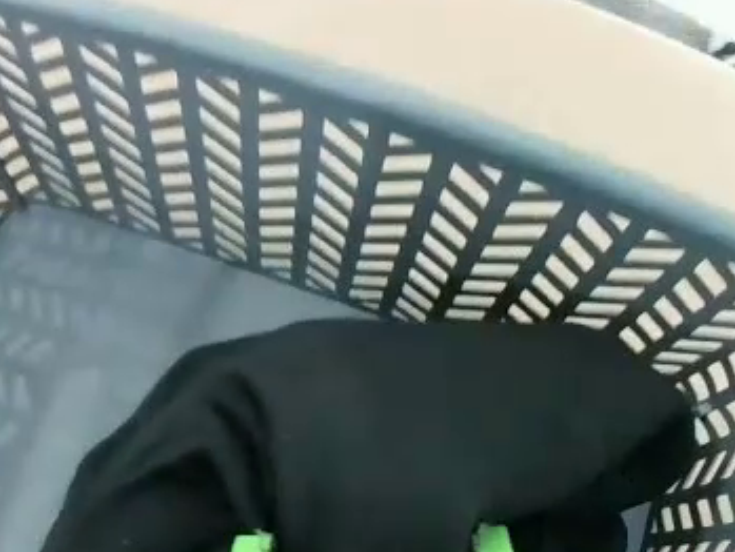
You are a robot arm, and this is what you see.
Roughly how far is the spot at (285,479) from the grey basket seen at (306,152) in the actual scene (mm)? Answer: 96 mm
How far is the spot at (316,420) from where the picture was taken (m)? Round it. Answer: 0.14 m
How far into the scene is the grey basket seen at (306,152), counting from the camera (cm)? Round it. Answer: 20 cm
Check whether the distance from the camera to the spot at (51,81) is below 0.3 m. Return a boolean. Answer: True
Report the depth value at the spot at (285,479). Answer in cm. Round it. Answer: 14 cm
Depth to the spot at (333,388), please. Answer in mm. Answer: 150 mm
